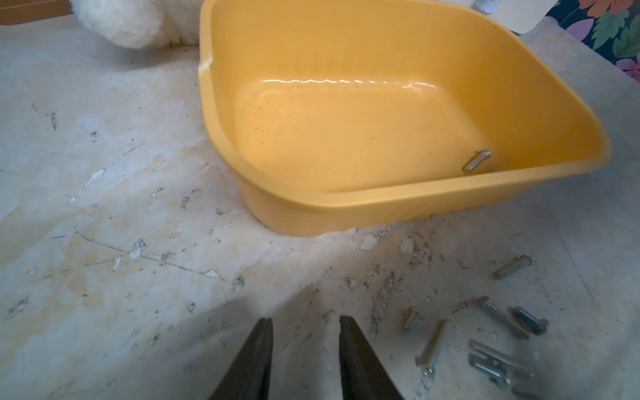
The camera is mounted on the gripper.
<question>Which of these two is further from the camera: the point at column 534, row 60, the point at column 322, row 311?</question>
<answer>point at column 534, row 60</answer>
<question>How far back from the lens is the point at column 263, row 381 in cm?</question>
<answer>7.9</answer>
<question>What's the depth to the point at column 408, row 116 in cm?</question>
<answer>21.2</answer>
